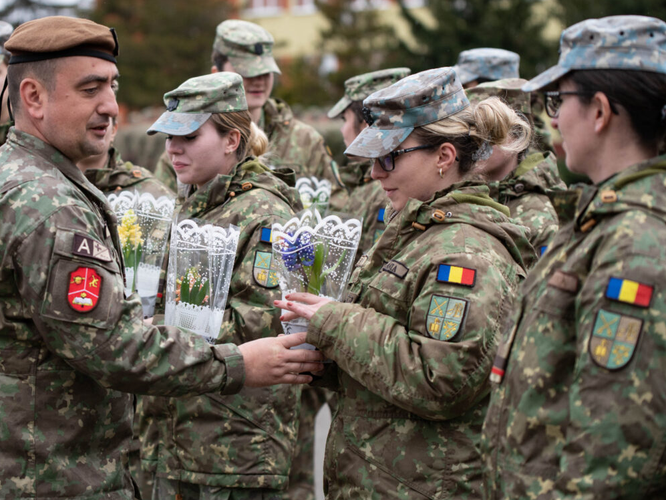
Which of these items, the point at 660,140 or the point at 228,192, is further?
the point at 228,192

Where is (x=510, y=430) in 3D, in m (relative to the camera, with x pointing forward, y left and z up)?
(2.53, -0.50, -0.51)

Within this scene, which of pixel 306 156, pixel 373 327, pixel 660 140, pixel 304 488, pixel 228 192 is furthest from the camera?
pixel 306 156

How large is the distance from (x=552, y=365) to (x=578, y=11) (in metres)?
16.9

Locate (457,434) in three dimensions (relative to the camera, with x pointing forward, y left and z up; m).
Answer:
(3.24, -0.45, -0.66)

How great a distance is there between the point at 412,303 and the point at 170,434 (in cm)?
167

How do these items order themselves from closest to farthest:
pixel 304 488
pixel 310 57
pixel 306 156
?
1. pixel 304 488
2. pixel 306 156
3. pixel 310 57

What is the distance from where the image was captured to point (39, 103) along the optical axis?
318 centimetres

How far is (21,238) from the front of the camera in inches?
115

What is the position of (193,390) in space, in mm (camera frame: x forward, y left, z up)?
(3242, 508, -512)

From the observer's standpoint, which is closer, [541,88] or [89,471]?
[541,88]

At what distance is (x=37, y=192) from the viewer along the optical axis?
9.80 ft

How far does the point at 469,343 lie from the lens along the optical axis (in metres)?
3.02

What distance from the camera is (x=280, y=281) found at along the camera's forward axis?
3.54 meters

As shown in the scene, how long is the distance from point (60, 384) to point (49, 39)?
120cm

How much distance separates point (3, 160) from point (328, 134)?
59.2ft

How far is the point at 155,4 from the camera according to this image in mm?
37107

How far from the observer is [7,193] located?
2.98 metres

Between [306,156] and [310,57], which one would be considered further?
[310,57]

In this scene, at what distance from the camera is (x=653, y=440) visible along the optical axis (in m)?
2.26

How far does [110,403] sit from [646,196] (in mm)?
1996

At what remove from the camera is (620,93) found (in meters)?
2.44

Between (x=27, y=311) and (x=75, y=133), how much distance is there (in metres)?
0.67
